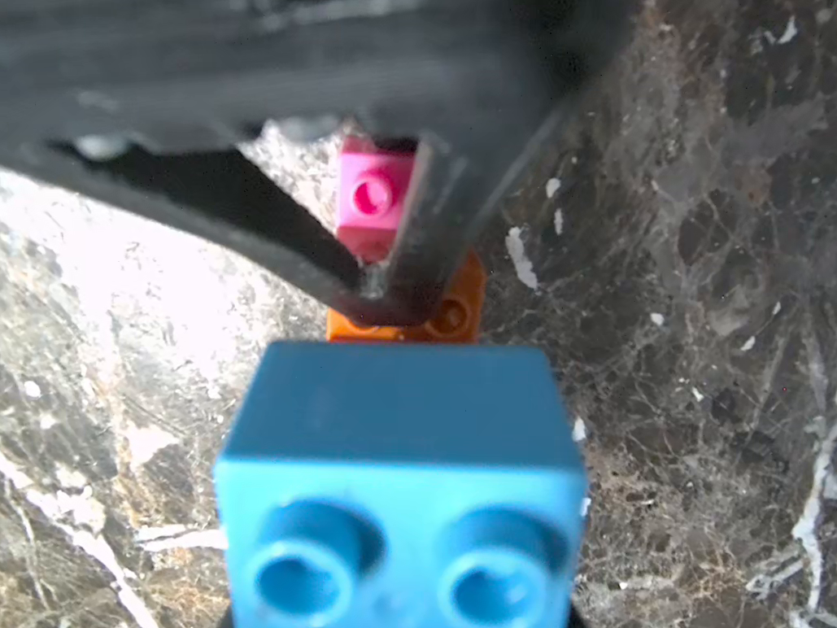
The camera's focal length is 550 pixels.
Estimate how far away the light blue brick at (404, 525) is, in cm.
4.9
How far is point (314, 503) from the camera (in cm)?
4.9
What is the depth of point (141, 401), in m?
0.165
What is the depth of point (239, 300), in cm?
15.4
